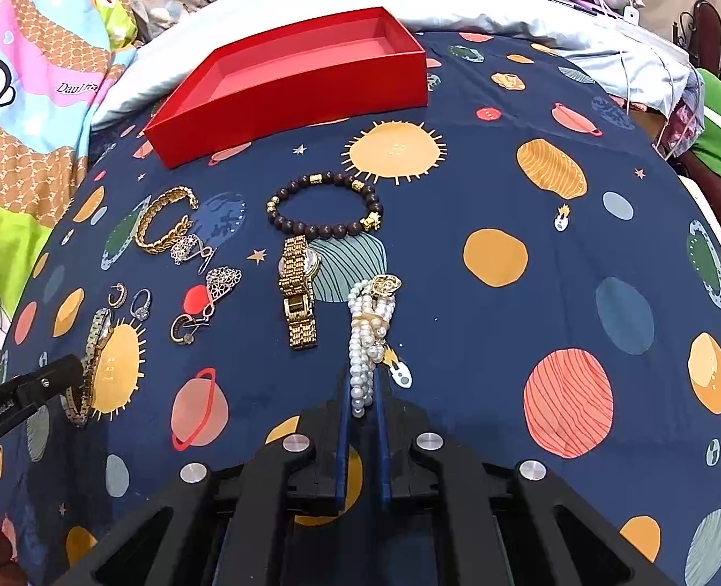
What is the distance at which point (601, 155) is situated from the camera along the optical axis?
18.9 cm

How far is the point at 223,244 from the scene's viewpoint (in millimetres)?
197

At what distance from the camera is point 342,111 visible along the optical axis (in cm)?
23.7

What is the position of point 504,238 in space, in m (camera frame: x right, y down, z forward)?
(0.077, -0.029, 0.164)

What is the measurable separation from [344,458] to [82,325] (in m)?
0.237

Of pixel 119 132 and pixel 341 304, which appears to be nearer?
pixel 341 304

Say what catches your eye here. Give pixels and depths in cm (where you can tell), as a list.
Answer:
- planet-print blanket (548,269): 15.1 cm
- pearl bracelet (369,327)
- red box (285,80): 20.7 cm

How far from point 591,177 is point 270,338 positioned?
8.99 inches

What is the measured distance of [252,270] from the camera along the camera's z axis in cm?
18.2

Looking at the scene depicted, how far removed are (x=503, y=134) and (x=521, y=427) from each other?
199 millimetres

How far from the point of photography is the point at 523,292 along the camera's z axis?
0.147 meters

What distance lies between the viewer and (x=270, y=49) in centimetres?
35.8

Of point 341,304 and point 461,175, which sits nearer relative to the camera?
point 341,304

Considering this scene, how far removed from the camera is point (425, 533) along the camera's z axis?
0.102 m

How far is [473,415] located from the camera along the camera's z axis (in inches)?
4.89

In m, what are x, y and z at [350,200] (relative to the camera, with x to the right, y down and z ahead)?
(-0.006, -0.056, 0.196)

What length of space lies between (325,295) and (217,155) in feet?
0.593
